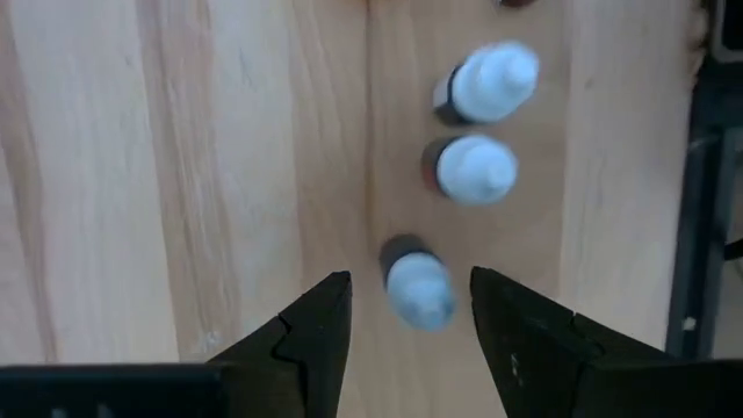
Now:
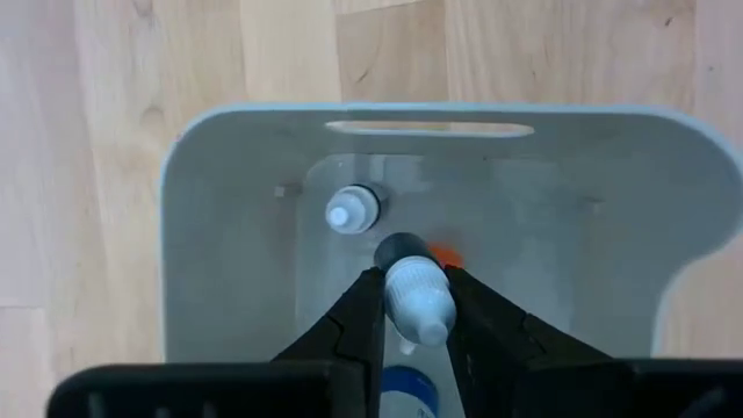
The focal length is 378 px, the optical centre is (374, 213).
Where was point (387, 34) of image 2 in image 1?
out of view
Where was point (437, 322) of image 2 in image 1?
moved
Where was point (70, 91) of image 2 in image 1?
out of view
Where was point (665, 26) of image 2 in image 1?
out of view
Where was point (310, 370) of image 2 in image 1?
on the gripper
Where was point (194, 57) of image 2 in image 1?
out of view
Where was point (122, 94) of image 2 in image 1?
out of view
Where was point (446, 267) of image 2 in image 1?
on the gripper
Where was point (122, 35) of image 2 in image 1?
out of view
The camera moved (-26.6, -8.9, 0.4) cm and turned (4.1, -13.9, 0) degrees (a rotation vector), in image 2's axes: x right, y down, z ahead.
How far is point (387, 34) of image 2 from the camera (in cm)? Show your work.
In image 1: out of view, so can't triangulate
Depth by eye ≈ 15.4 cm
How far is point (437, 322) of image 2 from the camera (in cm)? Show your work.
In image 1: it moved, so can't triangulate
Depth by eye ≈ 8.1 cm
